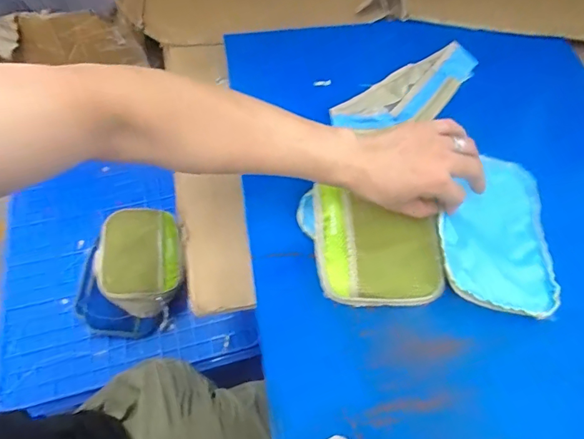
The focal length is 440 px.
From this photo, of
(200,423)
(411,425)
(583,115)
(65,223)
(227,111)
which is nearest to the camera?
(227,111)

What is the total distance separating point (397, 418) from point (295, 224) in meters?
0.230

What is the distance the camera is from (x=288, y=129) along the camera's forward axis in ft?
1.303

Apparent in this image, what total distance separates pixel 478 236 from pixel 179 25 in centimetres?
60.8

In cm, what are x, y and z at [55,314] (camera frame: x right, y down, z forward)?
(-43.3, 17.5, 81.4)

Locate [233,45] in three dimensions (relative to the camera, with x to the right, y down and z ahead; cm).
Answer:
(-9.5, -28.1, 71.4)

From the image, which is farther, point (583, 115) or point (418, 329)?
point (583, 115)

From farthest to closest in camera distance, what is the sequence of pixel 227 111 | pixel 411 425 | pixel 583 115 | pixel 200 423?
1. pixel 583 115
2. pixel 200 423
3. pixel 411 425
4. pixel 227 111

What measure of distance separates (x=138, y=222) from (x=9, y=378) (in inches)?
13.01

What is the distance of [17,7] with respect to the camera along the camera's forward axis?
80.8cm

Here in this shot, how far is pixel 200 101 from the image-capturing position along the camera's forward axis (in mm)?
349

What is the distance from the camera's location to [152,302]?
77.8 centimetres

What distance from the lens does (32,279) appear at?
854mm

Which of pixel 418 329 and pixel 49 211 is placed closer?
pixel 418 329

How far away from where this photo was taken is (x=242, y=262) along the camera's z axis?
52.2cm

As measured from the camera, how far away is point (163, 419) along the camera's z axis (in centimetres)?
46.0

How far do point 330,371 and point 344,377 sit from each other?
15 millimetres

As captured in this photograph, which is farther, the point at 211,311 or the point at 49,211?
the point at 49,211

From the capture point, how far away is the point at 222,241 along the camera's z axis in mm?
541

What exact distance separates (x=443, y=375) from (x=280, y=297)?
18.8cm

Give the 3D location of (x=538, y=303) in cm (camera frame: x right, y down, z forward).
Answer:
(25.8, 8.8, 45.4)

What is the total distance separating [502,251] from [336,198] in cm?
19.6

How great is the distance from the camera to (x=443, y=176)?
421mm
